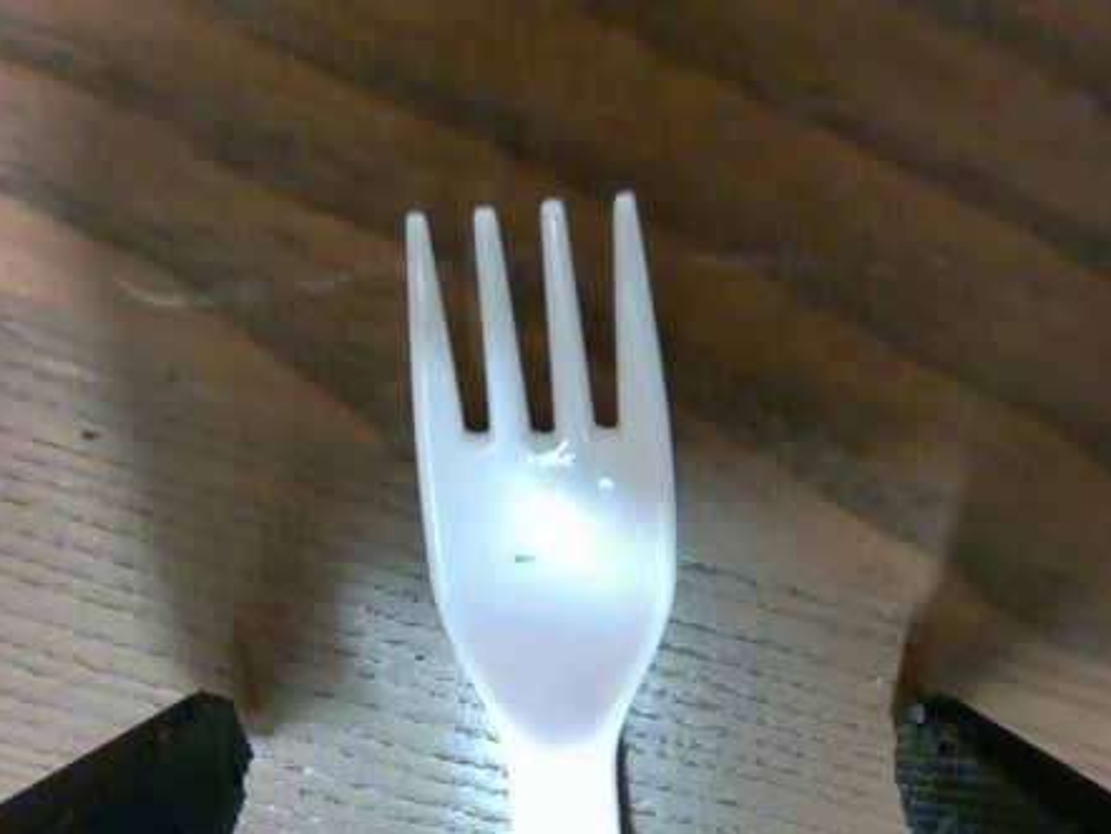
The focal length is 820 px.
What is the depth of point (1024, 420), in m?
0.082
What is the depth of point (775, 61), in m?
0.069
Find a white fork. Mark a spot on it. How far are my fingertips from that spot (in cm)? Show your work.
Where the fingertips would meet: pixel (554, 742), depth: about 9.5 cm
White fork: pixel (546, 503), depth: about 8.1 cm
Forward = object depth - fingertip depth = 8.1 - 9.5 = -1.4 cm
Right of the fingertips: about -0.1 cm
Down from the fingertips: about -2.9 cm
Straight-line distance = sqrt(forward^2 + right^2 + down^2) = sqrt((-1.4)^2 + (-0.1)^2 + (-2.9)^2) = 3.2 cm
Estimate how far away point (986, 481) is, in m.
0.085
